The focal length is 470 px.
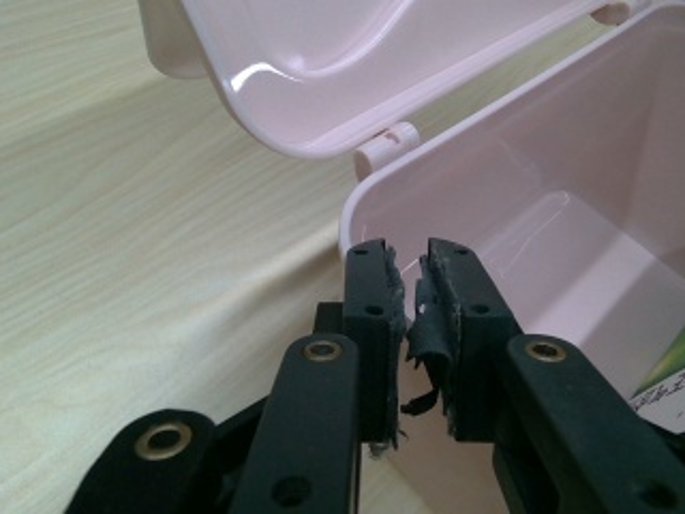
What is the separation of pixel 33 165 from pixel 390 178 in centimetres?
26.2

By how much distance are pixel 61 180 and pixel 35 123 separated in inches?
2.17

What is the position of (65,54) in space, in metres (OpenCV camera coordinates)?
(-0.198, -0.145, 0.342)

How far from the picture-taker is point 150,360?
22.8cm

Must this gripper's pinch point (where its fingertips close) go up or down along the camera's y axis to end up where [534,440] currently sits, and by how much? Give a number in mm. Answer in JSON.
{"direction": "down", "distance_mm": 17}

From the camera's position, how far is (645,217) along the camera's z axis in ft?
0.879

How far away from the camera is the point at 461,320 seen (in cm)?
7.7

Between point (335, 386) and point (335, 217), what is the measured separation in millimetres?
220

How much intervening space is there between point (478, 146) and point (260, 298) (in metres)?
0.140

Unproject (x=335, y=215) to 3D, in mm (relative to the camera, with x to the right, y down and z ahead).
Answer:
(-4, -25, 281)

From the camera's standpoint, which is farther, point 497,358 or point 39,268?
point 39,268

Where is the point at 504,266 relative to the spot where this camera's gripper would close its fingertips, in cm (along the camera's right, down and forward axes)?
(7.9, -0.2, 15.5)

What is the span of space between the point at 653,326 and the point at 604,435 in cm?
24.5

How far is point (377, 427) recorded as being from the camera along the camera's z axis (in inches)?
3.13

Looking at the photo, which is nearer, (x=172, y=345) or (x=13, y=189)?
(x=172, y=345)

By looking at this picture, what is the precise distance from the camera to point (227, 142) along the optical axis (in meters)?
0.307

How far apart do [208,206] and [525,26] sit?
0.191m

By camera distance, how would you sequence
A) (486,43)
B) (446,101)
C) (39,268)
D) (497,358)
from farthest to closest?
(446,101) → (39,268) → (486,43) → (497,358)

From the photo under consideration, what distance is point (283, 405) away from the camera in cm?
6.2

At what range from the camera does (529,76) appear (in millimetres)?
372

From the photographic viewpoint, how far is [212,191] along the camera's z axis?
28.5 centimetres

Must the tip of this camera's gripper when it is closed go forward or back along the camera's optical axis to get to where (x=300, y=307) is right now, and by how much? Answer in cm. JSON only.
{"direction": "forward", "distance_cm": 13.5}

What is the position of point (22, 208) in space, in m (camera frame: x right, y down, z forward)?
(-0.179, -0.027, 0.269)

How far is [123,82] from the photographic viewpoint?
331 millimetres

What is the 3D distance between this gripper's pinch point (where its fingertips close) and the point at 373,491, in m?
0.131

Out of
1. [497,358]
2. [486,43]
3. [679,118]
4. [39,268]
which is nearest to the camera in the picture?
[497,358]
